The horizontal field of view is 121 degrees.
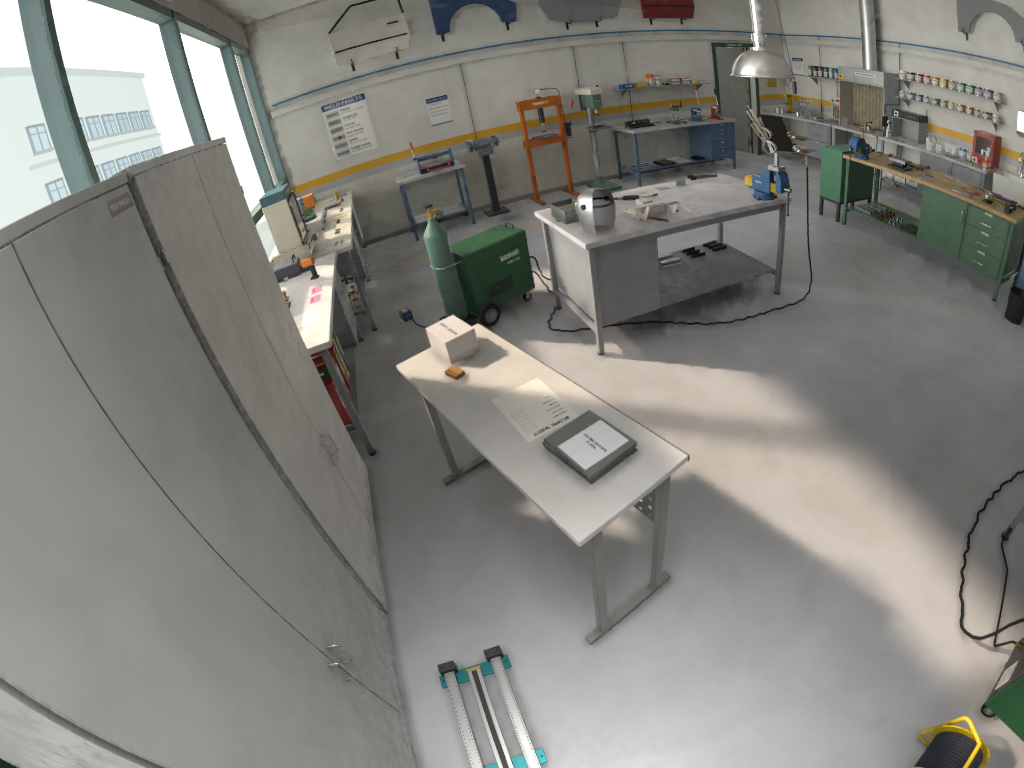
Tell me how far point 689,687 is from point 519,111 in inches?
258.77

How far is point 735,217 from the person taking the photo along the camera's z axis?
121.36 inches

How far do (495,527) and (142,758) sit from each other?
78.83 inches

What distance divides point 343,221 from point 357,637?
4188 millimetres

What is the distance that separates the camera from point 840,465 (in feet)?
7.080

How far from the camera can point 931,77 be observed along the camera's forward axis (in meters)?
4.099

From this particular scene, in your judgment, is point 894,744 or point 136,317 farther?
point 894,744

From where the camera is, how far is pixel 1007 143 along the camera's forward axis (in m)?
3.411

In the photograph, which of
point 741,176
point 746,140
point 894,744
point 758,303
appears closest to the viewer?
point 894,744

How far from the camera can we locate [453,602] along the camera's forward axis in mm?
2036

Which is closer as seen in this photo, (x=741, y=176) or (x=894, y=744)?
(x=894, y=744)

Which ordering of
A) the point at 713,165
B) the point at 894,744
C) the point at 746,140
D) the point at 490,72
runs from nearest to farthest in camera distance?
the point at 894,744 < the point at 490,72 < the point at 713,165 < the point at 746,140

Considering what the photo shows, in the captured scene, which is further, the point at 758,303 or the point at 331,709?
the point at 758,303

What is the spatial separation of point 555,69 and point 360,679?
725.9cm

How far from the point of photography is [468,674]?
171.7 centimetres

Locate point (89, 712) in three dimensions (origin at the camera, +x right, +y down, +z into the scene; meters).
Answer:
(-0.545, 0.423, 0.351)

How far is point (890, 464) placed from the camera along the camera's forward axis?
2.059m

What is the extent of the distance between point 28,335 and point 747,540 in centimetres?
248.9

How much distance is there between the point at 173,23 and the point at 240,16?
2494mm

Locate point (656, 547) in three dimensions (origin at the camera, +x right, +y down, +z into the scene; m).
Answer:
(0.540, 0.611, 1.693)

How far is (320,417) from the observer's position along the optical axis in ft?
7.124

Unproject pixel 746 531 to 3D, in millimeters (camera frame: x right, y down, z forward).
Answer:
(1094, 688, 2018)

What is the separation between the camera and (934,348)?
266.3 cm
